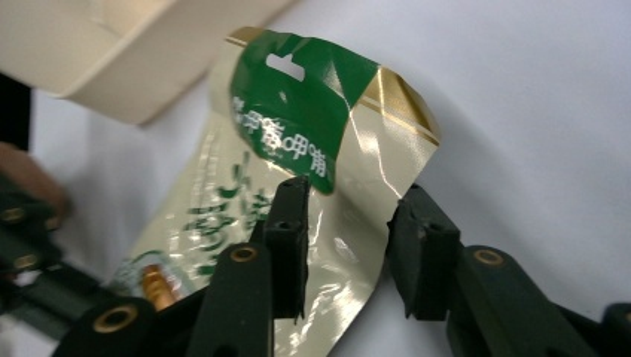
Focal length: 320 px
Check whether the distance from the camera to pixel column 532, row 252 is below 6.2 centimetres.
no
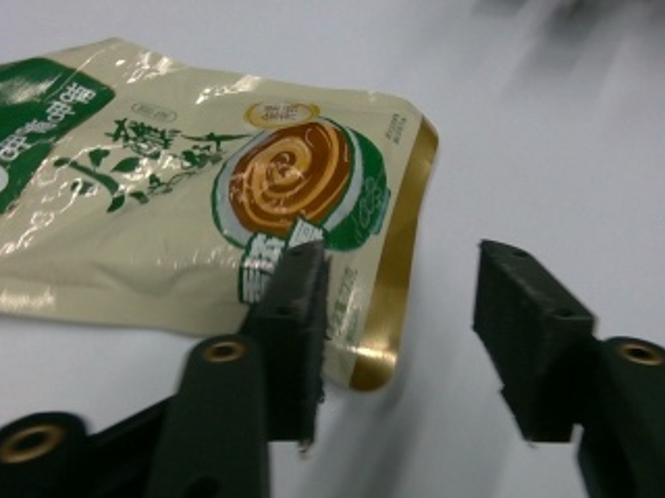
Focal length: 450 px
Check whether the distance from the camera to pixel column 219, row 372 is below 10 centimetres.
yes
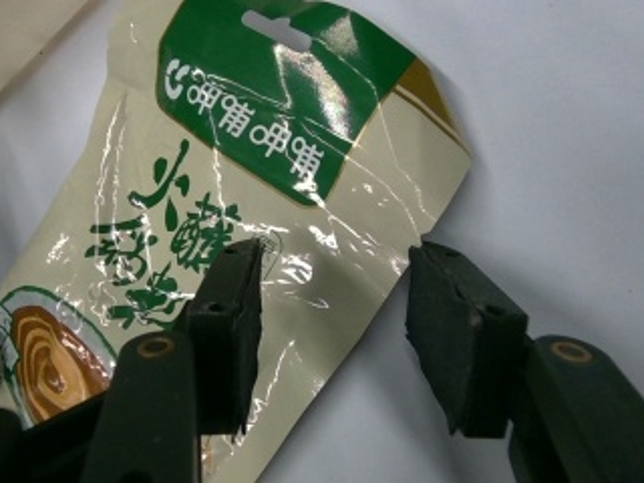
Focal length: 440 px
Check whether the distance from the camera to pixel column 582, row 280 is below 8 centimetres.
no
